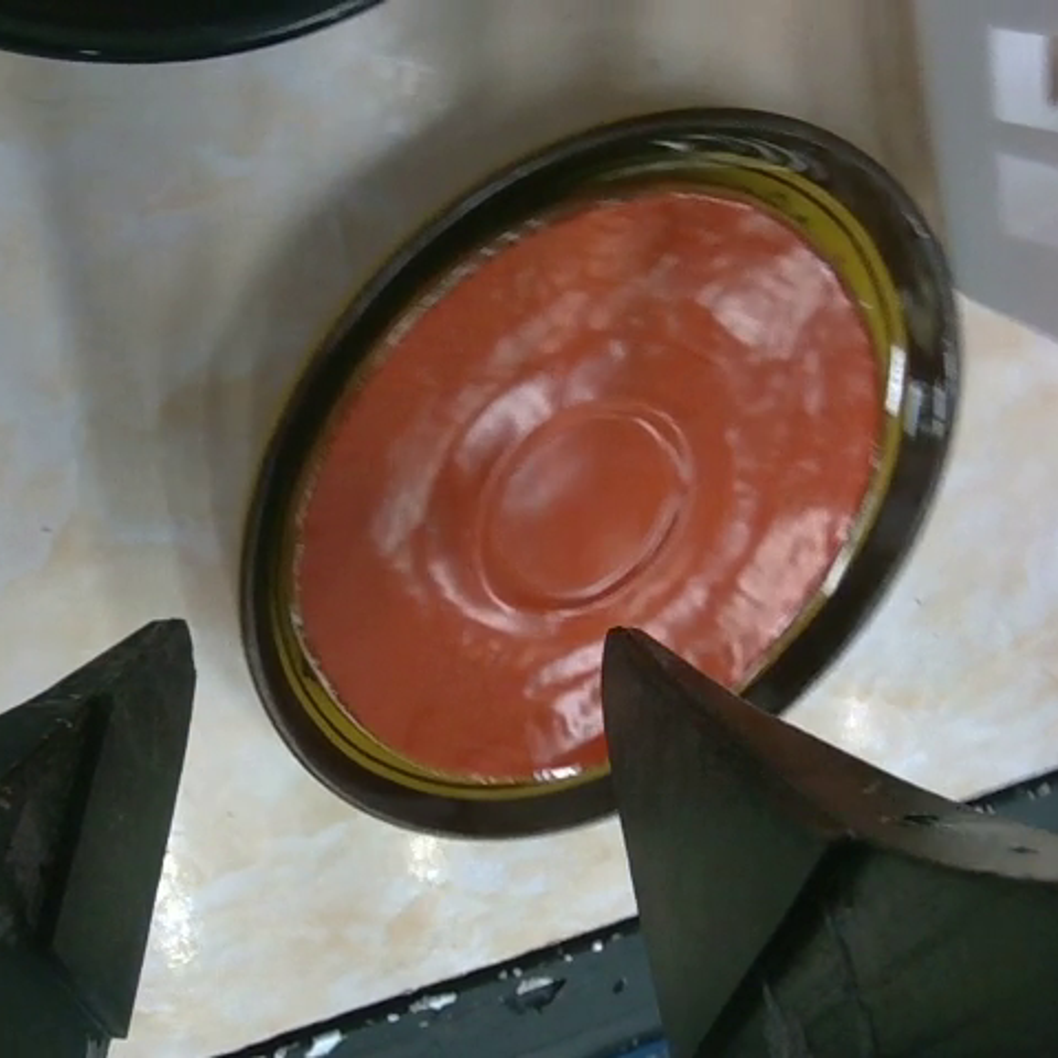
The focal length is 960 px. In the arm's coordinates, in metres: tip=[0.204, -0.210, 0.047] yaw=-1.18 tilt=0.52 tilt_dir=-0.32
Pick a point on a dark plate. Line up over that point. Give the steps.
Dark plate: at (651, 148)
Where the gripper would land: (356, 598)
Gap right in the picture ~ 0.045 m
Gap up in the picture ~ 0.071 m
Picture right, in the arm's axes = (cos(yaw), sin(yaw)) = (cos(-1.18), sin(-1.18)) = (0.381, -0.925)
Picture up, in the arm's axes = (-sin(yaw), cos(yaw)) = (0.925, 0.381)
Move = gap right * picture right + gap up * picture up = 0.045 * (0.381, -0.925) + 0.071 * (0.925, 0.381) = (0.083, -0.015) m
Goal = tip + move = (0.204, -0.210) + (0.083, -0.015) = (0.287, -0.225) m
Distance to move = sqrt(0.083**2 + (-0.015)**2) = 0.084 m
Lined up to begin with (within 0.02 m)? 0.084 >= 0.02, so no
